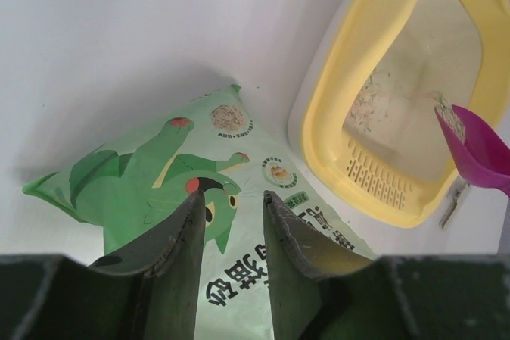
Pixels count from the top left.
Operator: From the wrist camera's view, if the gripper slides left, is it moving toward or away from the magenta plastic scoop at pixel (492, 169)?
Robot: away from
Operator: Say someone nudges the magenta plastic scoop at pixel (492, 169) straight toward the middle of the picture. Would it slide left or right?
Robot: left
